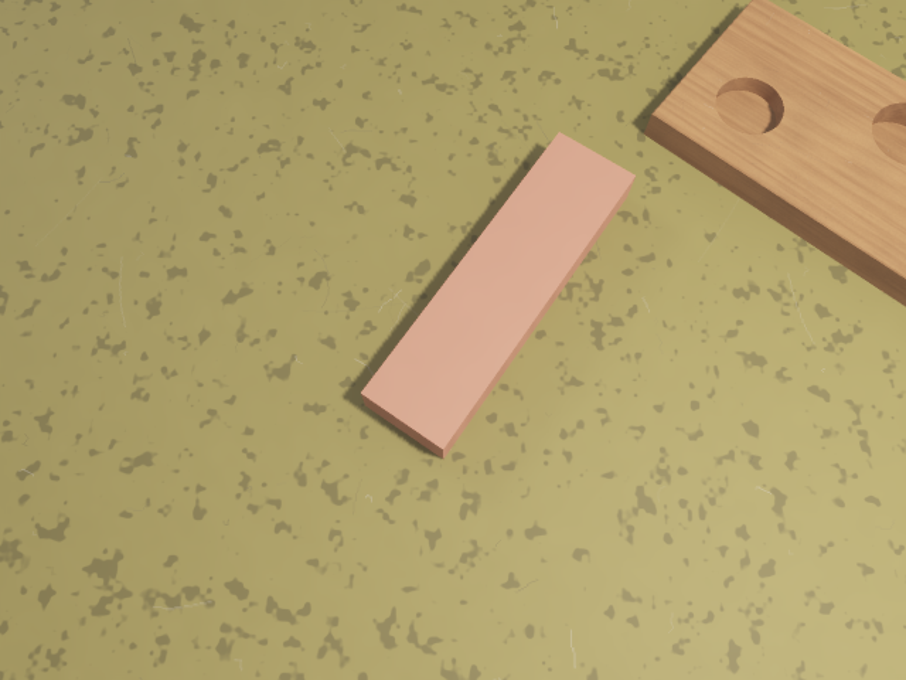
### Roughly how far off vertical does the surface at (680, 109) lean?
90°.

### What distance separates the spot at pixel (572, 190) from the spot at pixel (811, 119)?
10.1cm.

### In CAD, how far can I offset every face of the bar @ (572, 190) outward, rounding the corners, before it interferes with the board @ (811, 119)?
2.8cm.

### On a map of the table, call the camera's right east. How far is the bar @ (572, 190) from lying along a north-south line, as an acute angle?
34°.

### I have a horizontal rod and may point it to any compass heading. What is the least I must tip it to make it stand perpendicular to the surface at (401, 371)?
90°.

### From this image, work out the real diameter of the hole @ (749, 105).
2.7cm.

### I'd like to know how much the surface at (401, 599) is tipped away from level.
0°.

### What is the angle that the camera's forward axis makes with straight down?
20°.

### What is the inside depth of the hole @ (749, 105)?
0.8cm.

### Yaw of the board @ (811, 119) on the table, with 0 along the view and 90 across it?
51°.

